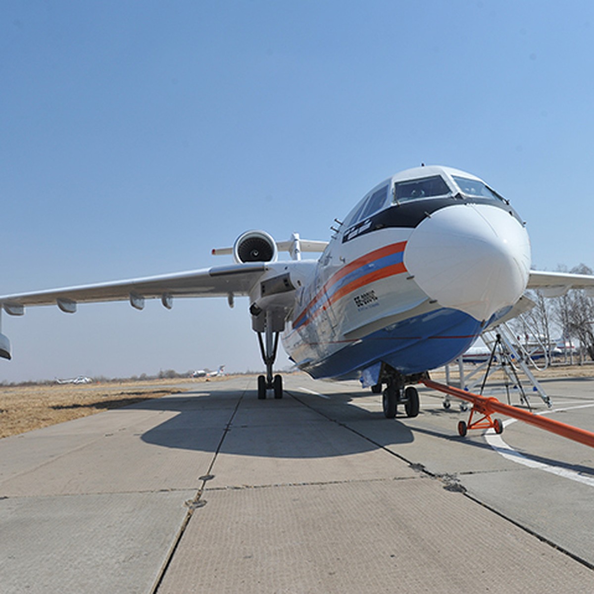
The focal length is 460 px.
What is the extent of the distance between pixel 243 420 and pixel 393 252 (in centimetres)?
448

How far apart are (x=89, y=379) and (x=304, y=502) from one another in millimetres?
75288

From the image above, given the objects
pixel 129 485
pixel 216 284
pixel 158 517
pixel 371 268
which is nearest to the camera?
pixel 158 517

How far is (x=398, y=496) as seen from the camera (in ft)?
10.7

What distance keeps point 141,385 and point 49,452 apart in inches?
1412

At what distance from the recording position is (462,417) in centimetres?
777

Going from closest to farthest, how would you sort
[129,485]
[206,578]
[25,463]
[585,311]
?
1. [206,578]
2. [129,485]
3. [25,463]
4. [585,311]

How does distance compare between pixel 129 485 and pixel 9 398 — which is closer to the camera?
pixel 129 485

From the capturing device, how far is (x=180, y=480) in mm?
3939

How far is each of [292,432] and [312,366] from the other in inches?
174

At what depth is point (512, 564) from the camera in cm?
215

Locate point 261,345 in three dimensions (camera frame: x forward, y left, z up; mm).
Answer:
(14820, 1149, -1561)

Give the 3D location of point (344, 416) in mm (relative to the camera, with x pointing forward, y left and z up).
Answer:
(8539, -872, -2204)

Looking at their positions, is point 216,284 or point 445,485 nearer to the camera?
point 445,485

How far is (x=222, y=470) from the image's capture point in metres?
4.29

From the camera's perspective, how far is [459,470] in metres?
3.98

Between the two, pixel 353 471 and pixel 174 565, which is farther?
pixel 353 471

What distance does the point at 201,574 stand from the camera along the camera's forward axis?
2148 mm

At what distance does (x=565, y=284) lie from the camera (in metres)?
13.6

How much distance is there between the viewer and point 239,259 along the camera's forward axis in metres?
14.1

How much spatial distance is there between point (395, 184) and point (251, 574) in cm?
522

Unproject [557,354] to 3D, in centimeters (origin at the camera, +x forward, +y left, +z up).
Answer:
(5988, -3370, -739)

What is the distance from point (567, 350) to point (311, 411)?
55.3 m
